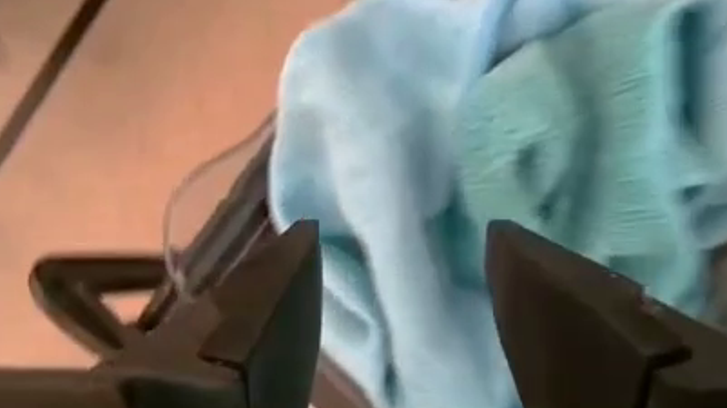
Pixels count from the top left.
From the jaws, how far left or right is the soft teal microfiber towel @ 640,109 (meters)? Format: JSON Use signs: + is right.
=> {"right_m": 0.067}
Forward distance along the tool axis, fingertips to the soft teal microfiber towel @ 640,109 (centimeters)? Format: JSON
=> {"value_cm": 5.5}
